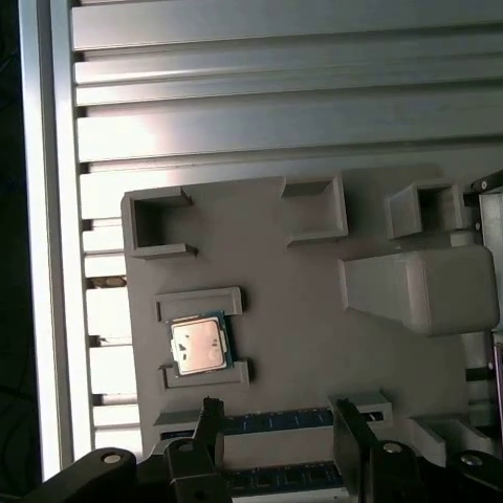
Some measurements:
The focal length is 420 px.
Judging by the image, how wide do you think the cpu is? Use mm.
=> 36 mm
Range to the grey holder plate? Use mm.
=> 275 mm
What's the depth of the cpu in this frame? Use mm.
=> 262 mm
